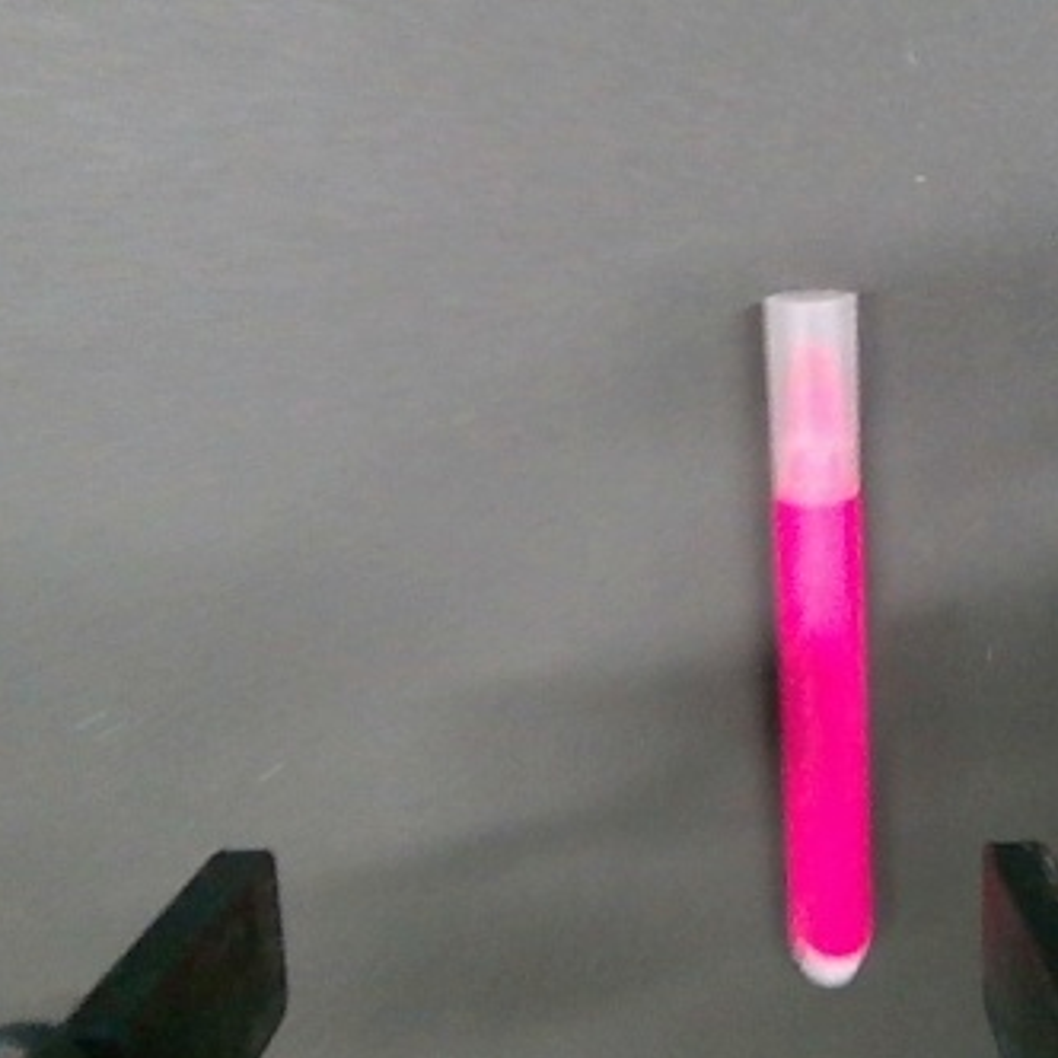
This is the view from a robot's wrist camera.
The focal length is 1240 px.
the pink marker grip opening:
1.6 cm.
the pink marker z-depth:
21.4 cm.
